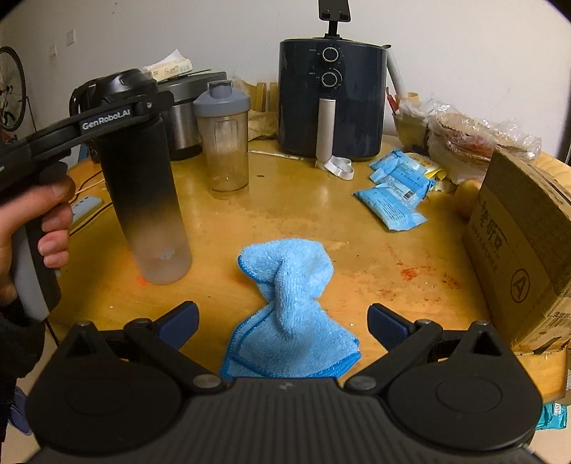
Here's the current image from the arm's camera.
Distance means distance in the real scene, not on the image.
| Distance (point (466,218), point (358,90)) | 0.34 metres. |
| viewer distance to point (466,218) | 0.42 metres. |
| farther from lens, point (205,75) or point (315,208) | Point (205,75). |
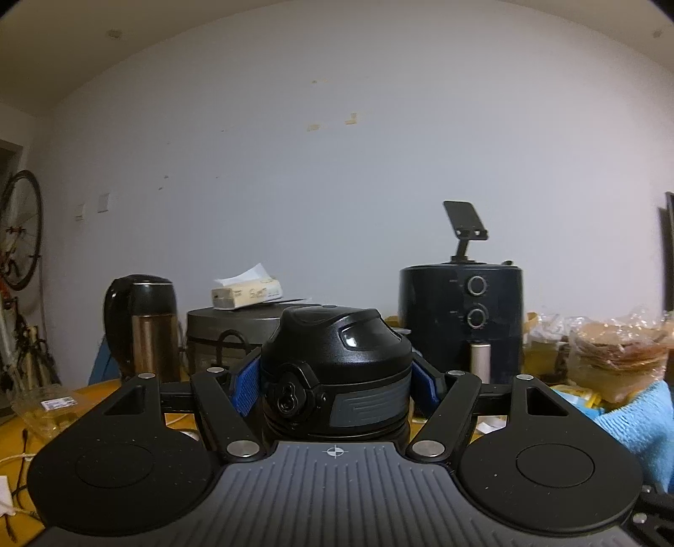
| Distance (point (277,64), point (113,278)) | 1.15 metres. |
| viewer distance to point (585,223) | 0.84 metres. |
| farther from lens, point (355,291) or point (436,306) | Point (355,291). |
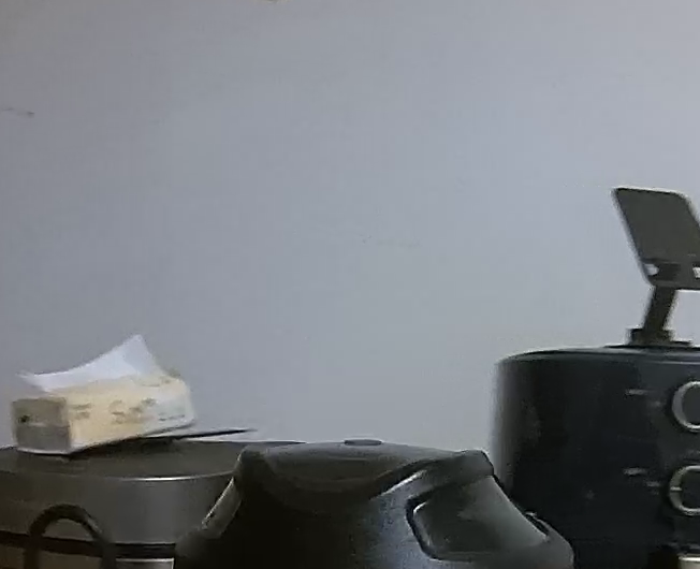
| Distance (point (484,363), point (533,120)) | 0.32 metres. |
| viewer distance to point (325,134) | 1.02 metres. |
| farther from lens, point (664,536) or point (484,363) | Point (484,363). |
